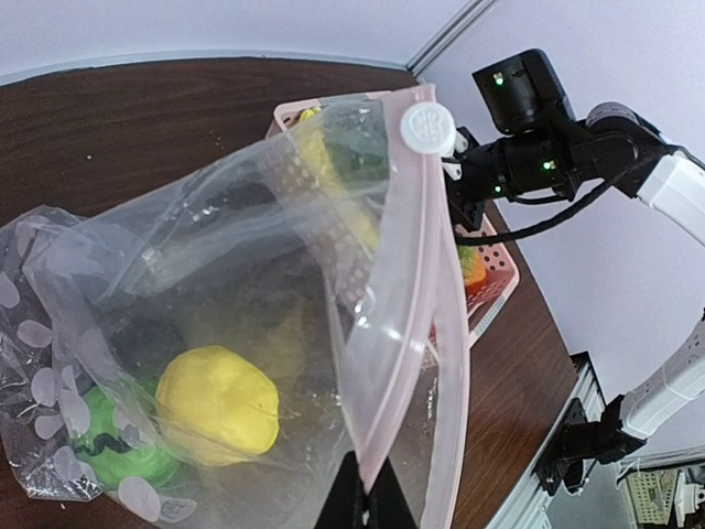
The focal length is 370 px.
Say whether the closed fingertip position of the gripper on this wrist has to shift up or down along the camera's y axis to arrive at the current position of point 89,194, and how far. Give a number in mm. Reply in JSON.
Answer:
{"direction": "up", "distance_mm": 127}

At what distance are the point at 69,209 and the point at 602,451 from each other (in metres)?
0.71

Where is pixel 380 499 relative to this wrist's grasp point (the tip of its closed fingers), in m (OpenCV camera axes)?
(0.003, -0.005, -0.024)

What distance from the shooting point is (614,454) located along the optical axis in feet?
1.34

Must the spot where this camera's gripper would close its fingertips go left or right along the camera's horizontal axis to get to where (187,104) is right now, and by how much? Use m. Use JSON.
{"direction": "left", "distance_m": 0.199}

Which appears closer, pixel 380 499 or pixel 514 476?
pixel 380 499

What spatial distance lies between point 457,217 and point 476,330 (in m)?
0.11

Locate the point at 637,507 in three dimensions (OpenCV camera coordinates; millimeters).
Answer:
(667, 560, 604)

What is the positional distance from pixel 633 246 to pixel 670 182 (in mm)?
395

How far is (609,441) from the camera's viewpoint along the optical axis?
0.42 meters

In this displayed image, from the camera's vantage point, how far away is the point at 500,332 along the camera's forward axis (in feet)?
1.70

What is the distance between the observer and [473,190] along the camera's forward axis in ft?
1.13

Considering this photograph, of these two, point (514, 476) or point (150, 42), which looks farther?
point (514, 476)

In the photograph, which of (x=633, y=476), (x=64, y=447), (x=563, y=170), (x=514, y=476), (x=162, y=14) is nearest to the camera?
(x=64, y=447)

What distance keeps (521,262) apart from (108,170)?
0.64 metres

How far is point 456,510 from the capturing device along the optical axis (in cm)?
36.1

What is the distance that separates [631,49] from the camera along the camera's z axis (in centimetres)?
42.6

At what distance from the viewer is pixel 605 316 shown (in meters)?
0.61

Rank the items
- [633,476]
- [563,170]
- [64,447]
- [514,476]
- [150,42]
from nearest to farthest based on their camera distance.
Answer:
[64,447] < [563,170] < [150,42] < [514,476] < [633,476]

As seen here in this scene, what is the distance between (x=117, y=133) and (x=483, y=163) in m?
0.36

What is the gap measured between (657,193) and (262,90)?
45.6cm

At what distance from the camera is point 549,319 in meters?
0.62

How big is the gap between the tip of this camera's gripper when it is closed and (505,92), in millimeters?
290

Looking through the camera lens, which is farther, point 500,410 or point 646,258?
point 646,258

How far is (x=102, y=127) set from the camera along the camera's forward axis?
11.54 inches

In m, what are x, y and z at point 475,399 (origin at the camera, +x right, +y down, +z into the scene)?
(0.144, 0.157, 0.439)

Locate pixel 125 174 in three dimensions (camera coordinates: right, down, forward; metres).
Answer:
(-0.225, -0.096, 0.294)
